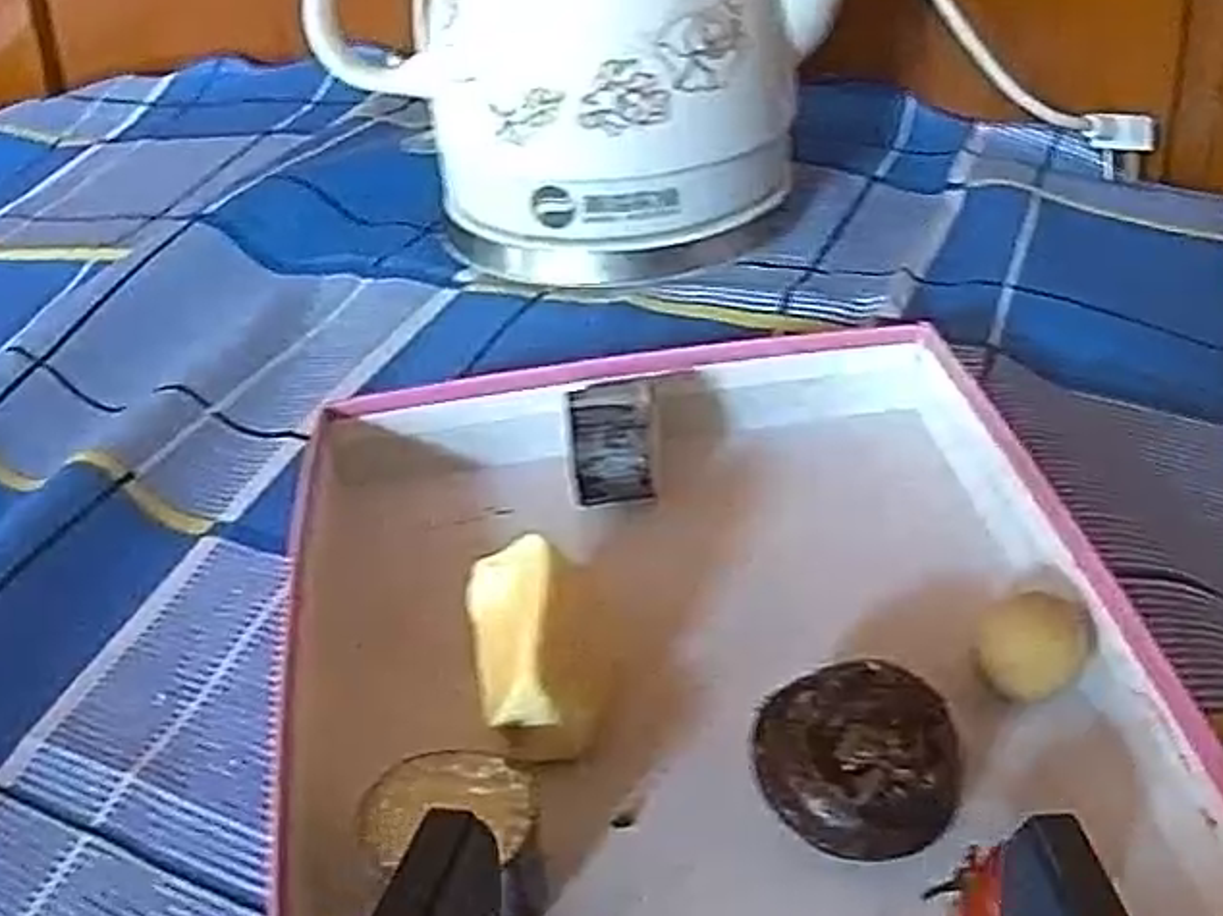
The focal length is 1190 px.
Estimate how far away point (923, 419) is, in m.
0.363
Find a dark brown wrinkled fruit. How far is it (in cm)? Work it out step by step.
Pixel: (855, 751)
Endpoints: (753, 760), (961, 760)
Size in pixels = 961 - 753 = 208 px
Actual size ≈ 4.3 cm
Distance from the camera = focal length * actual size / size in pixels = 1190 * 4.3 / 208 = 24.6 cm
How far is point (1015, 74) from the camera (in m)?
0.555
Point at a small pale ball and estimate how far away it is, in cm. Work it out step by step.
Pixel: (1038, 639)
Endpoints: (979, 662), (1090, 625)
Size in pixels = sqrt((1090 - 979)^2 + (662 - 625)^2) = 117 px
Actual size ≈ 2.8 cm
Distance from the camera = focal length * actual size / size in pixels = 1190 * 2.8 / 117 = 28.5 cm
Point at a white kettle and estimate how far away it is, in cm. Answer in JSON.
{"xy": [620, 37], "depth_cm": 39.2}
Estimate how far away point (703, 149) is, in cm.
42.5
